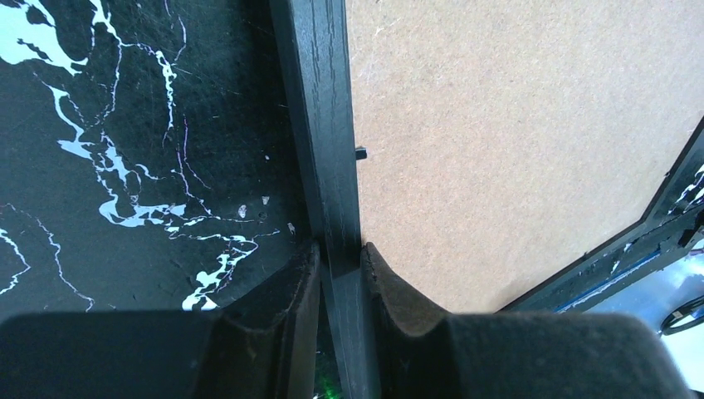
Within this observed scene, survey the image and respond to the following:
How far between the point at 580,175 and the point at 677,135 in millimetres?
109

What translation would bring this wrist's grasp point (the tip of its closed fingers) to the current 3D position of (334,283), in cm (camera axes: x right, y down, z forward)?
(-0.2, 1.7, 0.5)

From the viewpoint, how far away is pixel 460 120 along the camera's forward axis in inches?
6.84

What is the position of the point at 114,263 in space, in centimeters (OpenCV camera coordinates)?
(-10.1, 2.6, 15.6)

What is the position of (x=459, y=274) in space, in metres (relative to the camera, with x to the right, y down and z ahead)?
(0.085, 0.054, 0.268)

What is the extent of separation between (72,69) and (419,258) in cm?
19.5

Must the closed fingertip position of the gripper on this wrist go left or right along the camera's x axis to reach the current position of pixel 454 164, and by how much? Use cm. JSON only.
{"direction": "right", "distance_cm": 6.0}

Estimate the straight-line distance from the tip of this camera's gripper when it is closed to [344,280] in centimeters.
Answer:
1.7

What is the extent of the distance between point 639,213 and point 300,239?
0.36 metres

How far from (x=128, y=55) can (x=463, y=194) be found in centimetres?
17.4

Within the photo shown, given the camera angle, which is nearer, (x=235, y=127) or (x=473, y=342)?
(x=473, y=342)

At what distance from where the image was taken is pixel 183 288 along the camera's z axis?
18.0 cm

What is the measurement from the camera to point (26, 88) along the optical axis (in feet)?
0.36

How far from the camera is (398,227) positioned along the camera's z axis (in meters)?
0.20

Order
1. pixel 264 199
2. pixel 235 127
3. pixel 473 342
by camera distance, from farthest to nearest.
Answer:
pixel 264 199, pixel 235 127, pixel 473 342

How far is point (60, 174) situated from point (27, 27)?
0.05 m

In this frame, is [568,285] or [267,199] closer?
[267,199]

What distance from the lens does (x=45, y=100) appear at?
4.43 inches

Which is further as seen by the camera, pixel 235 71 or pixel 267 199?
pixel 267 199

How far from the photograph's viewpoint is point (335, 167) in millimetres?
127

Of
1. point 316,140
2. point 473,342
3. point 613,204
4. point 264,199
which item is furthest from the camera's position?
point 613,204

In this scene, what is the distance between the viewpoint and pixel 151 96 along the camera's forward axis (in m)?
0.12

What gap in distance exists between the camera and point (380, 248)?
0.20 m

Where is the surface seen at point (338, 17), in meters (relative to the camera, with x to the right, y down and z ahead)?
(-0.002, -0.052, 0.101)

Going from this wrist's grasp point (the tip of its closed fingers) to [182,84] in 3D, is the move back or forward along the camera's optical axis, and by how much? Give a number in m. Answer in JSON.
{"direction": "back", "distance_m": 0.024}

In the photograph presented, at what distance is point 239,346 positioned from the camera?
40 millimetres

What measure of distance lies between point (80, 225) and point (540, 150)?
0.24 meters
